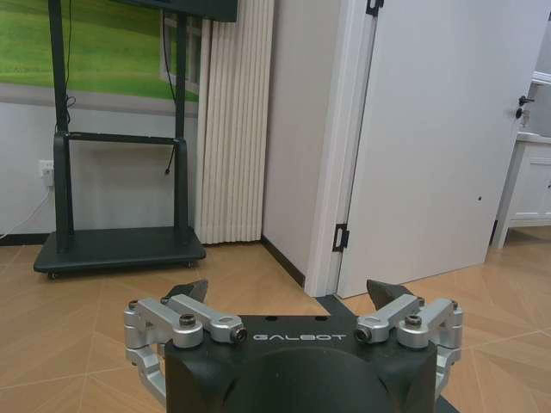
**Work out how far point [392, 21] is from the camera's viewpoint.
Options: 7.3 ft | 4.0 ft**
4.0 ft

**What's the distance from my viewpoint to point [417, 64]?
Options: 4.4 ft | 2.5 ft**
4.4 ft

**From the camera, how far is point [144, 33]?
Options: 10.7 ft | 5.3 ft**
5.3 ft

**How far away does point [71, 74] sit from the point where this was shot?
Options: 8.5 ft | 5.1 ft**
5.1 ft

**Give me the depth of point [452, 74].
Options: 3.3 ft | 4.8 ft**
4.8 ft

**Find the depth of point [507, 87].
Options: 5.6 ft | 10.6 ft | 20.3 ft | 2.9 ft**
5.6 ft

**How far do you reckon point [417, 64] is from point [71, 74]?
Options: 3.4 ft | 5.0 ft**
5.0 ft

